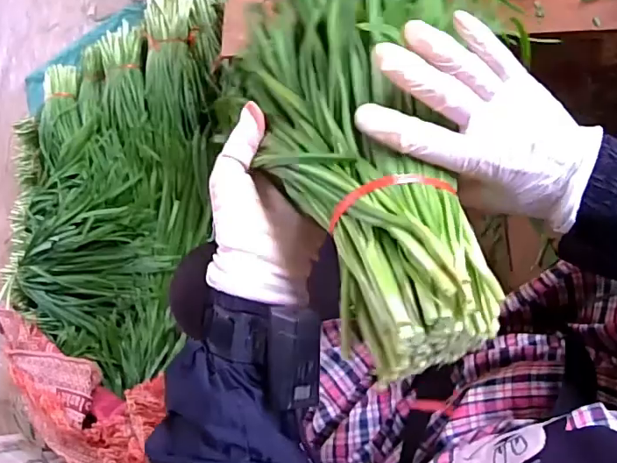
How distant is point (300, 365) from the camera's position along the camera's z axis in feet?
1.09

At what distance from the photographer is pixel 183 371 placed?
36.7 cm

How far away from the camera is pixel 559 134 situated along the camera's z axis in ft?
1.00

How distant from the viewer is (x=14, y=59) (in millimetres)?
1424

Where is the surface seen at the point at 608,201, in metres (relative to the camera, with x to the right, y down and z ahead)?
(0.182, -0.011, 0.294)

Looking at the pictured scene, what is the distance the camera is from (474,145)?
29.6 cm

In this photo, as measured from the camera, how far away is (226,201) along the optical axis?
1.224 feet

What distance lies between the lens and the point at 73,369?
91.1 cm

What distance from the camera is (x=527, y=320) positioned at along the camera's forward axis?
51.7cm

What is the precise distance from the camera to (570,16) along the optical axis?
50.7 cm

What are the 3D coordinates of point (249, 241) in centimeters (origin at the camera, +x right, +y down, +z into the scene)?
(-4.0, 0.7, 36.4)
